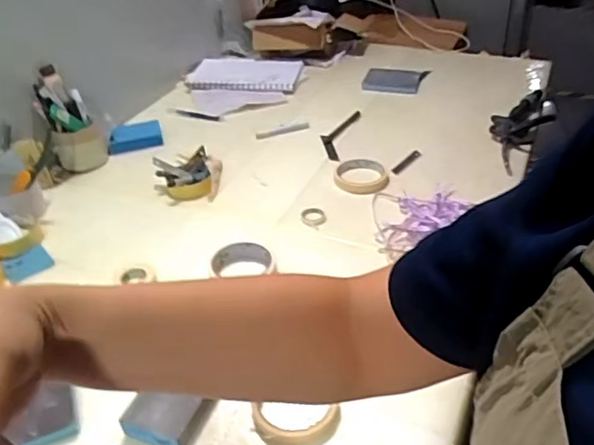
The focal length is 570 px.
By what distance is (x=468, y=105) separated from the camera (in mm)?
1140

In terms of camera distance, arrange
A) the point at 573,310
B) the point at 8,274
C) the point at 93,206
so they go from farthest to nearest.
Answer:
the point at 93,206 > the point at 8,274 > the point at 573,310

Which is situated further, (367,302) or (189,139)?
(189,139)

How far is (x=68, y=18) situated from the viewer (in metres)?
1.12

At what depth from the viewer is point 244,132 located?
43.31 inches

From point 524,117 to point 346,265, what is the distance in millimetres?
504

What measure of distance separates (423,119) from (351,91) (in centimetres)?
18.5

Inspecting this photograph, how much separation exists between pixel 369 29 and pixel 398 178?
62.0cm

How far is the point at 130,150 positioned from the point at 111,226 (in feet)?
0.73

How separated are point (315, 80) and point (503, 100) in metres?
0.41

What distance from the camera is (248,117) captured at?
1146 mm

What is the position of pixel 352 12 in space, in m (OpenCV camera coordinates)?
(0.133, -0.501, 1.350)

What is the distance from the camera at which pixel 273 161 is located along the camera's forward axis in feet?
3.34

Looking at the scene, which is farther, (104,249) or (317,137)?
(317,137)

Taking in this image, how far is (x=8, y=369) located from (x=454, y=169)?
0.83 meters

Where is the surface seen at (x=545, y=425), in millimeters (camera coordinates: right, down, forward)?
(84, 69, 189)

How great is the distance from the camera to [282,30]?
1.29 meters

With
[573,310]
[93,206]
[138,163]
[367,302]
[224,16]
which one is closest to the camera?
[573,310]

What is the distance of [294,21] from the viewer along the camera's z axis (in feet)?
4.19

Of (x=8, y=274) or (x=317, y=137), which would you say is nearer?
(x=8, y=274)

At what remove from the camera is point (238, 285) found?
0.35 meters

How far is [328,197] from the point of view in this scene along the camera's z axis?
90.5cm

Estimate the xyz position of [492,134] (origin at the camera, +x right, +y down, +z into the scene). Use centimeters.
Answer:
(35.5, -16.1, 101.9)
